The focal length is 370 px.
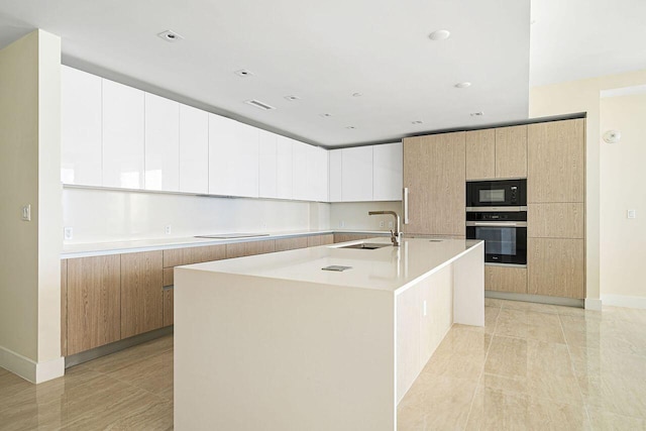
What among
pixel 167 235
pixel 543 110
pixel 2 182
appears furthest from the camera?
pixel 543 110

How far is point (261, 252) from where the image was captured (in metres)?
4.27

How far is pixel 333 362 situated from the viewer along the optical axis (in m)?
1.37

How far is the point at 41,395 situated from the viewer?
2.28 meters

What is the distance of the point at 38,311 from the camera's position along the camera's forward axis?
2432 mm

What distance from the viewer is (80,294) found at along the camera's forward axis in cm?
265

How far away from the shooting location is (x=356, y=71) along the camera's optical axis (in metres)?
3.07

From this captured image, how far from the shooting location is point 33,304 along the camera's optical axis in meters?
2.46

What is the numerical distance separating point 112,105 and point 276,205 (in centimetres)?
283

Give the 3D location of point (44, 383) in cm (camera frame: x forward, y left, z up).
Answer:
(244, 183, -110)

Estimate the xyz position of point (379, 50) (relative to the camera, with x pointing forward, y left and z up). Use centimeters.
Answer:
(270, -41, 120)

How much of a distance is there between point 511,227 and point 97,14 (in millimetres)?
4764

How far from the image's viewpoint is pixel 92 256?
271 cm

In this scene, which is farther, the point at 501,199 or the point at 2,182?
the point at 501,199

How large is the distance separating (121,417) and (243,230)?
3028 mm

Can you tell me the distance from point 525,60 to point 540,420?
251cm

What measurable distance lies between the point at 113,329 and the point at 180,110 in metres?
2.05

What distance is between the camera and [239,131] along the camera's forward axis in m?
4.32

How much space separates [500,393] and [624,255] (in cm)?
341

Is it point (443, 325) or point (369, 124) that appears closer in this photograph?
point (443, 325)

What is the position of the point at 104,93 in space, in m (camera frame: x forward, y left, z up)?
(2.97, 1.75, 0.98)

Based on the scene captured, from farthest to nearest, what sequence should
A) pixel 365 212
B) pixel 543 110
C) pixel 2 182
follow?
pixel 365 212 > pixel 543 110 > pixel 2 182

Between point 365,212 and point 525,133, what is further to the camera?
point 365,212
